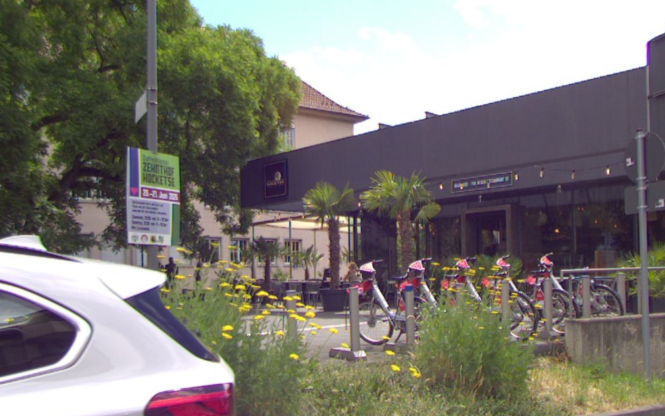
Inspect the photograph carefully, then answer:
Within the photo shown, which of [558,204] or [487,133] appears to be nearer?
[487,133]

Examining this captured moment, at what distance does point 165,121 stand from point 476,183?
346 inches

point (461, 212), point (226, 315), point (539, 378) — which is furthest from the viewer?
point (461, 212)

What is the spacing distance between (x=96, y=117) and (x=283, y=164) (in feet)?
18.3

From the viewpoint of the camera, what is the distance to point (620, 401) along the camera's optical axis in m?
6.81

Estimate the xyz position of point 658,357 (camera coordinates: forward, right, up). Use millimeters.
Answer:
(9268, 4632, -2058)

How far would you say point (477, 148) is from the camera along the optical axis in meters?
14.5

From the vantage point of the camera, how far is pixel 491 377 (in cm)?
619

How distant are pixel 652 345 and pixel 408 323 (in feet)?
12.7

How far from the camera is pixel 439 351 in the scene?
664cm

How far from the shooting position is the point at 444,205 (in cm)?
2205

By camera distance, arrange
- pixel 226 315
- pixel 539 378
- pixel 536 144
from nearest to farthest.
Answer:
pixel 226 315, pixel 539 378, pixel 536 144

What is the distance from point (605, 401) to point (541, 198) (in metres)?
13.1

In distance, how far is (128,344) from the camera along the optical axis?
266 centimetres

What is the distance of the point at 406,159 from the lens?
52.2 feet

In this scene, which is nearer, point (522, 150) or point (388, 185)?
point (522, 150)

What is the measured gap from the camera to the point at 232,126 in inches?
609

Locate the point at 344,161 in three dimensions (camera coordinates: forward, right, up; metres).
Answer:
(17.26, 0.31, 1.16)

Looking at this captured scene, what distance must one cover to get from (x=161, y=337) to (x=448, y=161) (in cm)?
1283

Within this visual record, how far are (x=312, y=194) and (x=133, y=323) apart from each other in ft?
43.4

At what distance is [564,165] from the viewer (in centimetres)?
1683

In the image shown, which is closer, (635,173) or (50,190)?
(635,173)

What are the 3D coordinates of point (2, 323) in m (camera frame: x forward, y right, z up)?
(1.75, -0.93, -0.31)
